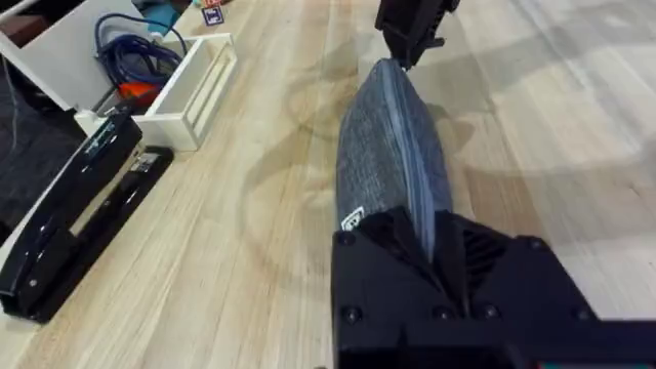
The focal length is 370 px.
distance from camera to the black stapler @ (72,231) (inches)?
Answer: 11.7 inches
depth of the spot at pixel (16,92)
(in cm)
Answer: 208.1 centimetres
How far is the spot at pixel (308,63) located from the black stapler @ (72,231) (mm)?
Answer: 326 millimetres
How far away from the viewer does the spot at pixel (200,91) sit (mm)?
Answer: 434 millimetres
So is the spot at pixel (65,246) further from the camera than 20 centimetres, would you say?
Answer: yes
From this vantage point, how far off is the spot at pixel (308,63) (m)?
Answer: 0.485 metres
